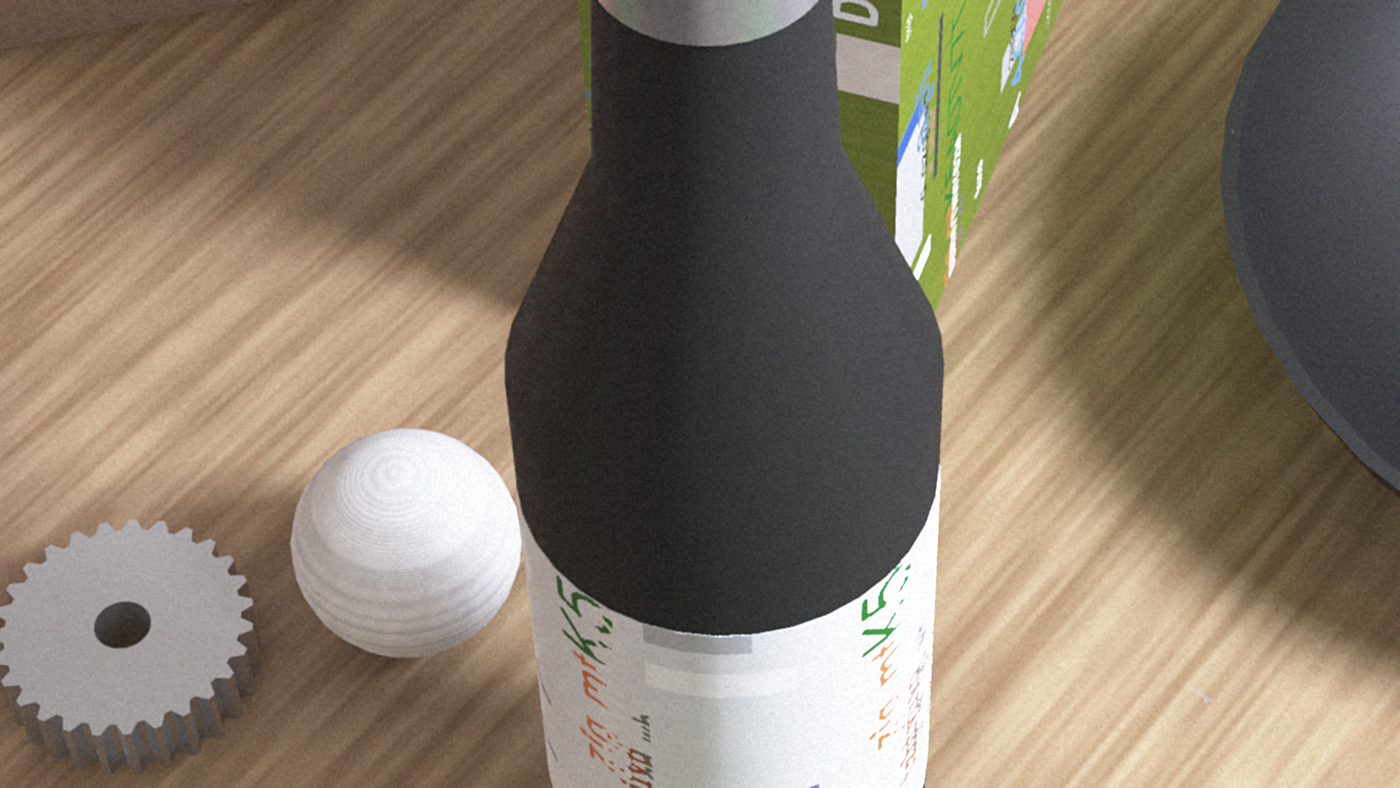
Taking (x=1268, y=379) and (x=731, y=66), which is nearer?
(x=731, y=66)

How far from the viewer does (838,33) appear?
55.6 cm

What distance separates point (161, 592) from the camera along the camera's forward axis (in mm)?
595

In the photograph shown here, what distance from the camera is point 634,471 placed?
0.442 metres

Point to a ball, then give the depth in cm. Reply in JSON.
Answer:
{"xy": [405, 542], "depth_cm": 57.2}

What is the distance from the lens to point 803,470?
0.441 meters

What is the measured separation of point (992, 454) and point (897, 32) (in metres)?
0.105

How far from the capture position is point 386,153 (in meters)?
0.676

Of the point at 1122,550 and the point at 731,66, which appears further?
the point at 1122,550

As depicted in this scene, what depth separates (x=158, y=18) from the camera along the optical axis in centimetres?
70.0

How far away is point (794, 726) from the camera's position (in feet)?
1.583

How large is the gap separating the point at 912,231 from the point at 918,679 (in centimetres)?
12.3

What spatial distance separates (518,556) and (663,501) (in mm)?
150

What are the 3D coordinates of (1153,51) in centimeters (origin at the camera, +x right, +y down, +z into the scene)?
(9.2, -6.9, 68.8)

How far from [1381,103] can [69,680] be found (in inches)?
10.63

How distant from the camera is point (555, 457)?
1.477 feet

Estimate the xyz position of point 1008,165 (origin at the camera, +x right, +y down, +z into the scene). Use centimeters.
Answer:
(6.1, -4.5, 67.0)

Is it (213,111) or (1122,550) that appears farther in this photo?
(213,111)
